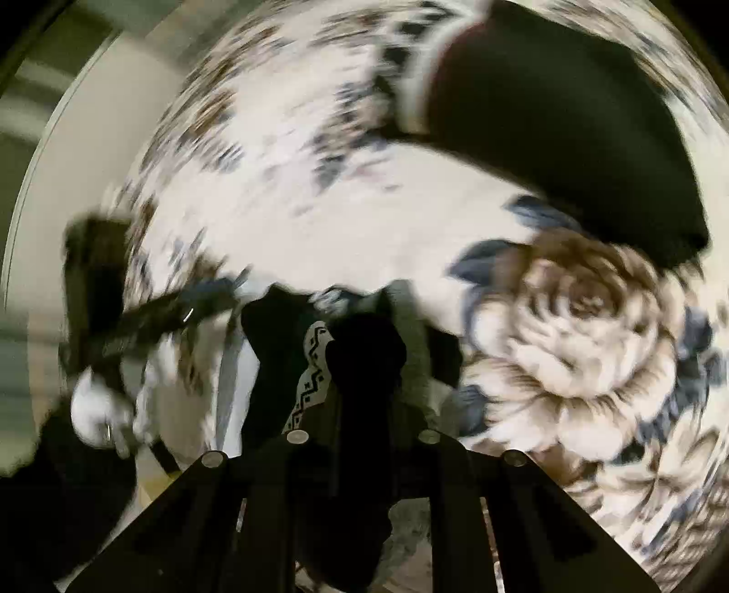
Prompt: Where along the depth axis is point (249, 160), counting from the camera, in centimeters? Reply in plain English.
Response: Close to 32.8 centimetres.

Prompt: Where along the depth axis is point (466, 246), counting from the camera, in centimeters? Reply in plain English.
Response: Close to 21.0 centimetres.

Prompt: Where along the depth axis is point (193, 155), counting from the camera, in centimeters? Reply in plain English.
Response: Close to 40.3 centimetres.

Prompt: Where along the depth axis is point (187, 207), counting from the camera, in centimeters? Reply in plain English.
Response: Close to 37.9 centimetres.

